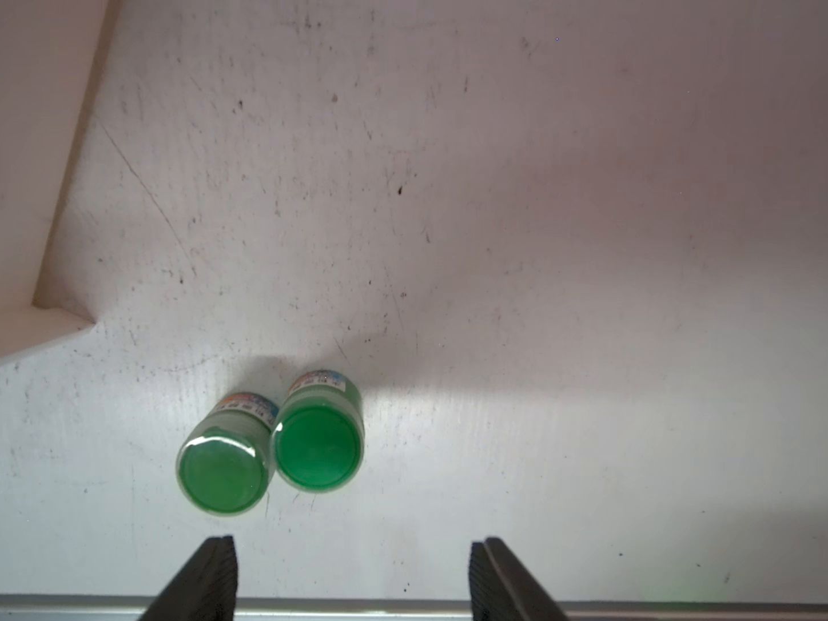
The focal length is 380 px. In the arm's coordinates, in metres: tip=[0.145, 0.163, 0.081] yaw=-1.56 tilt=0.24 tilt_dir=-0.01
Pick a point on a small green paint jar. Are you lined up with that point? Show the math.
Small green paint jar: pixel (319, 425)
Spot straight below the gripper: (362, 464)
Gap right in the picture ≈ -0.015 m
Gap up in the picture ≈ 0.014 m
Picture right, in the arm's axes = (cos(yaw), sin(yaw)) = (cos(-1.56), sin(-1.56)) = (0.011, -1.000)
Picture up, in the arm's axes = (-sin(yaw), cos(yaw)) = (1.000, 0.011)
Move = gap right · picture right + gap up · picture up = -0.015 · (0.011, -1.000) + 0.014 · (1.000, 0.011) = (0.014, 0.015) m
Goal = tip + move = (0.145, 0.163) + (0.014, 0.015) = (0.159, 0.178) m
Length of the move = √(0.014² + 0.015²) = 0.021 m
Lined up (within 0.02 m)? 0.021 ≥ 0.02, so no
